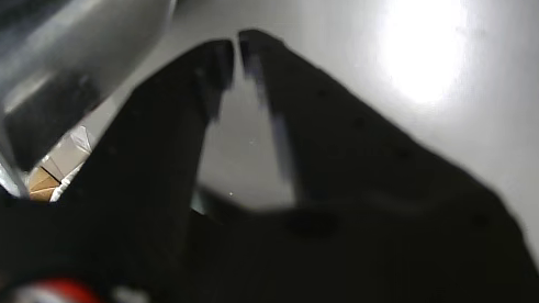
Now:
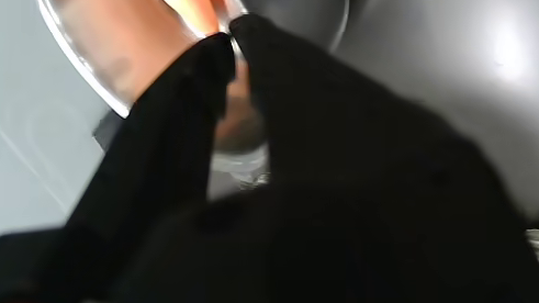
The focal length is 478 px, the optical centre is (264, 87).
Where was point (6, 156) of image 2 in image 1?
out of view
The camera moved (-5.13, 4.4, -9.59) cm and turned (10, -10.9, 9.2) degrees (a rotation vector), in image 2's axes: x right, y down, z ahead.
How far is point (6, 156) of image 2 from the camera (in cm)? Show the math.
Match in image 1: out of view, so can't triangulate
Depth ≈ 50.1 cm
